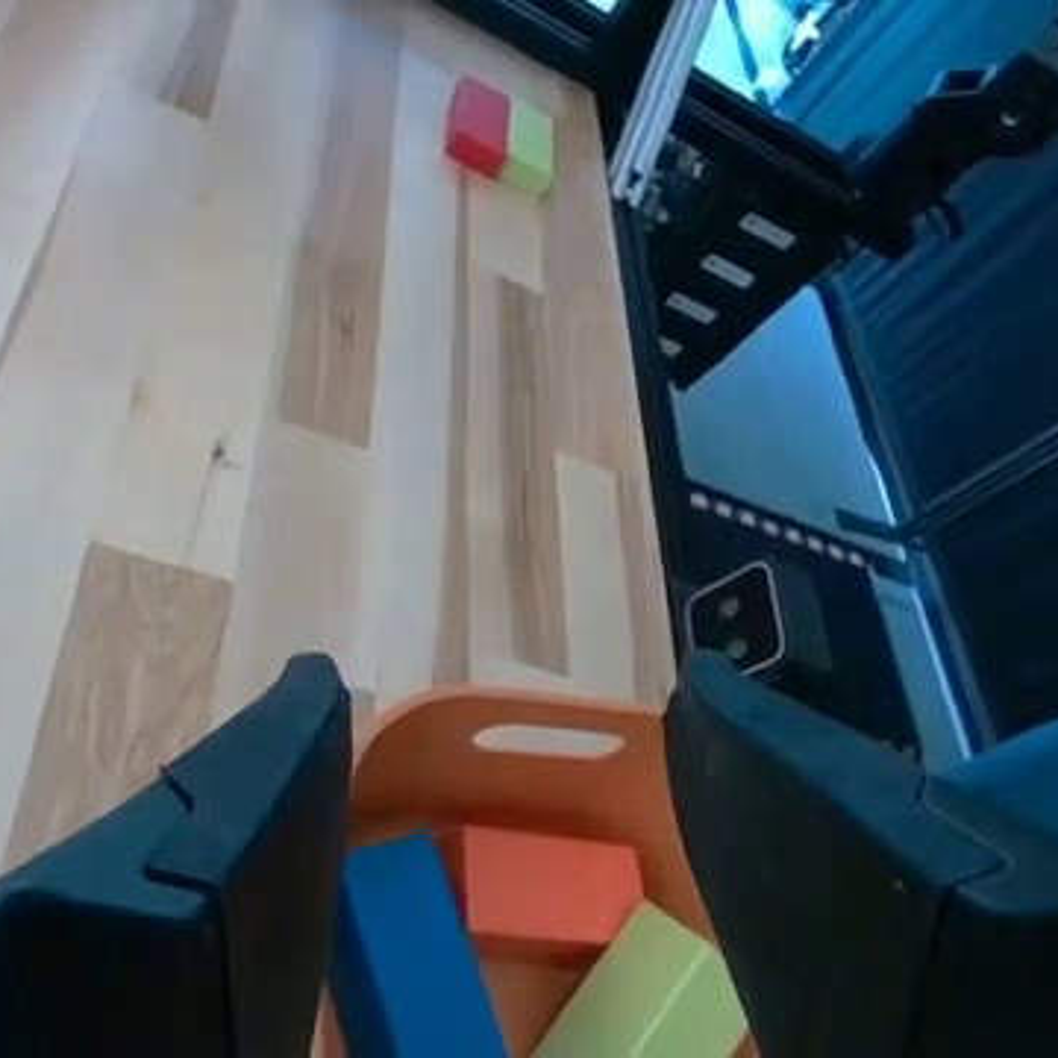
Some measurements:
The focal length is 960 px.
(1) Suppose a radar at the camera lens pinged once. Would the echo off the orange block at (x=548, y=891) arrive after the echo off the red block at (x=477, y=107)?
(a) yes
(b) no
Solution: (b) no
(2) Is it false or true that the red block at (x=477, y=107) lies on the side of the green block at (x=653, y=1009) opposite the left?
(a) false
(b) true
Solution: (a) false
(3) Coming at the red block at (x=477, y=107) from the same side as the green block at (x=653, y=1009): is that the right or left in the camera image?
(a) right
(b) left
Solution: (a) right
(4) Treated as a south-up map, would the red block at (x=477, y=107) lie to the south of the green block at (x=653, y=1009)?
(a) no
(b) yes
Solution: (b) yes
